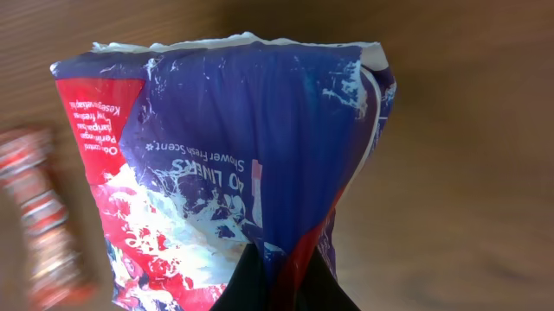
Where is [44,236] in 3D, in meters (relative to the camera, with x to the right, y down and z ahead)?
(-0.224, 0.080, 0.271)

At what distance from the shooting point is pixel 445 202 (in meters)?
0.26

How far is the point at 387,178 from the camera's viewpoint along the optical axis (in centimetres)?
26.0

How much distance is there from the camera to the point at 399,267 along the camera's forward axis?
0.854 ft

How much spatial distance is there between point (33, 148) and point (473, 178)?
42.8 centimetres

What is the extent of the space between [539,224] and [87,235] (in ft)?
1.41

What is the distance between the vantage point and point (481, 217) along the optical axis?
25.5 cm

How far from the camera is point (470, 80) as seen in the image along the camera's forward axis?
0.25 metres

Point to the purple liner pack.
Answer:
(234,148)

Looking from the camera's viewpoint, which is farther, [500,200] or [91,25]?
[91,25]

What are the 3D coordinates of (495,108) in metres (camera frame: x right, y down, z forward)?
(0.201, -0.042, 0.253)

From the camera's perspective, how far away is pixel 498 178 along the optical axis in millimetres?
254

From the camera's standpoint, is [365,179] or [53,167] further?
[53,167]

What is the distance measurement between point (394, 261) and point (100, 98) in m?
0.26

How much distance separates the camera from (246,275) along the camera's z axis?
2.59 inches

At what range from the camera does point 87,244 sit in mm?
280

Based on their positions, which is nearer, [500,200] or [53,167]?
[500,200]

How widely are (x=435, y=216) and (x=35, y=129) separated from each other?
40.2cm
